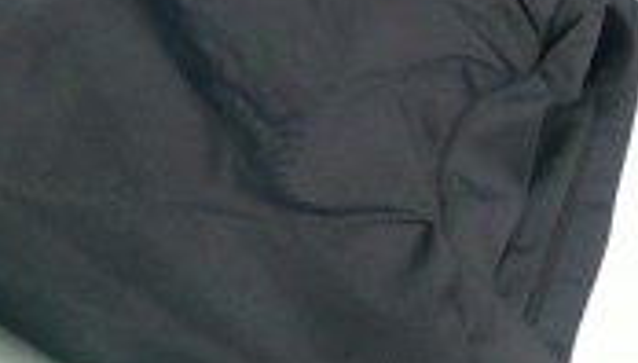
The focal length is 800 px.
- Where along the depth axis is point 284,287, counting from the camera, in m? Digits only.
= 0.154
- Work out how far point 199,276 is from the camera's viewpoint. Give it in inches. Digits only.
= 5.9
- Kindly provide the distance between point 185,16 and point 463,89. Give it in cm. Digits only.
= 7.7
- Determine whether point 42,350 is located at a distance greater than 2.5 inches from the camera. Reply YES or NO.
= YES
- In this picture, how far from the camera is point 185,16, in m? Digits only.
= 0.203
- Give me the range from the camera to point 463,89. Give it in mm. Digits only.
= 217
